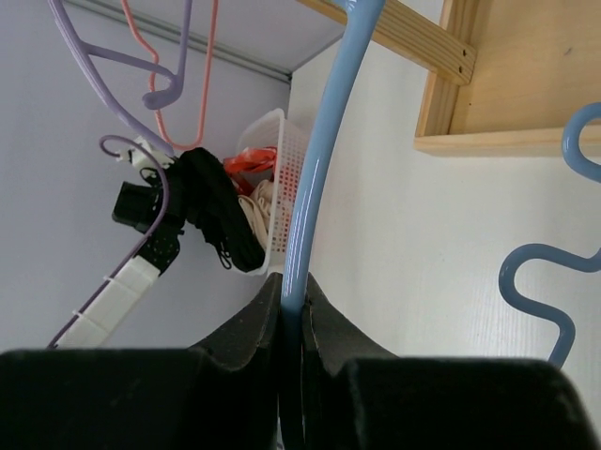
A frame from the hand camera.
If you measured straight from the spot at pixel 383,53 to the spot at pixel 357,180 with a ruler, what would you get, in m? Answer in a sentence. A straight line from the spot at pixel 383,53 to the spot at pixel 357,180 would be 0.23m long.
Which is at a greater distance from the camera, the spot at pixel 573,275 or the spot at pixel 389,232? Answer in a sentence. Between the spot at pixel 573,275 and the spot at pixel 389,232, the more distant from the lens is the spot at pixel 389,232.
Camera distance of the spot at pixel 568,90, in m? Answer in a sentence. Along the camera's viewing axis, the spot at pixel 568,90 is 0.38m out.
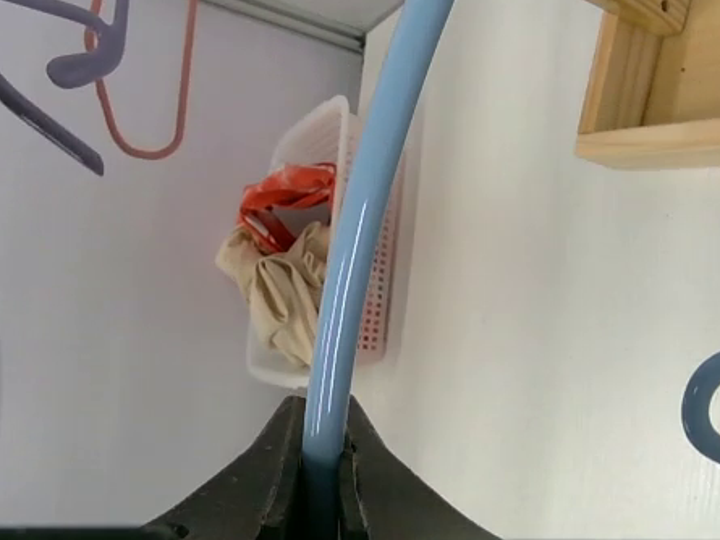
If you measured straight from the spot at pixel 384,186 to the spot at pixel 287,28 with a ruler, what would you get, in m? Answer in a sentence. A straight line from the spot at pixel 384,186 to the spot at pixel 287,28 would be 0.97m long.
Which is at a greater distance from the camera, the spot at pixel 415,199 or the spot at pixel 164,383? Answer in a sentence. Between the spot at pixel 415,199 and the spot at pixel 164,383, the more distant from the lens is the spot at pixel 164,383.
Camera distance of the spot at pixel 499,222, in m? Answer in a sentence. Along the camera's viewing axis, the spot at pixel 499,222 is 0.62m out.
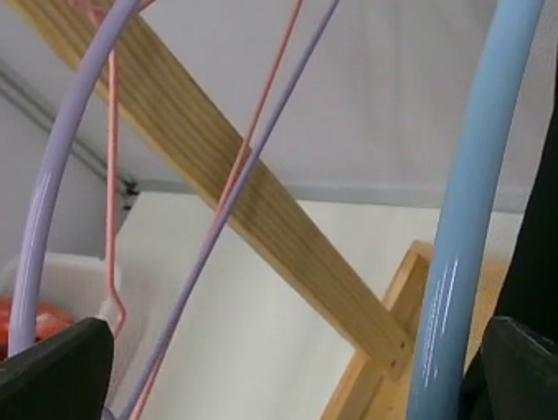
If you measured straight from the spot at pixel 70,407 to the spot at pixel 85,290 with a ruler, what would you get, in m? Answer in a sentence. A straight line from the spot at pixel 70,407 to the spot at pixel 85,290 would be 0.77m long.
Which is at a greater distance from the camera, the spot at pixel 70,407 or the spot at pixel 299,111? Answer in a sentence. Between the spot at pixel 70,407 and the spot at pixel 299,111, the more distant from the lens is the spot at pixel 299,111.
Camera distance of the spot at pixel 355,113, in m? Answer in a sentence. Along the camera's viewing axis, the spot at pixel 355,113 is 0.72m out.
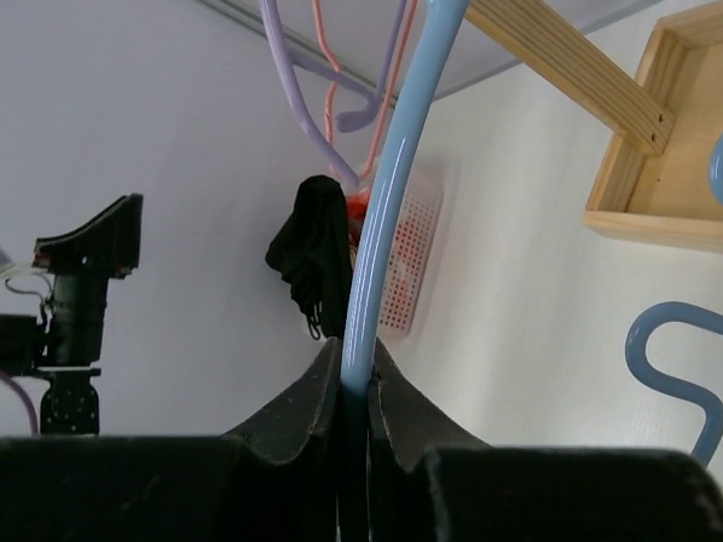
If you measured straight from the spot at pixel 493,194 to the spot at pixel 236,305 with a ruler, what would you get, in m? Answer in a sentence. A straight line from the spot at pixel 493,194 to the spot at pixel 236,305 would be 0.53m long.
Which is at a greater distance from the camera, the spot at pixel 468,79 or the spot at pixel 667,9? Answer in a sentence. Between the spot at pixel 468,79 and the spot at pixel 667,9, the more distant from the lens is the spot at pixel 468,79.
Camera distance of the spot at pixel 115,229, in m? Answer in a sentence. Along the camera's viewing axis, the spot at pixel 115,229 is 0.53m out.
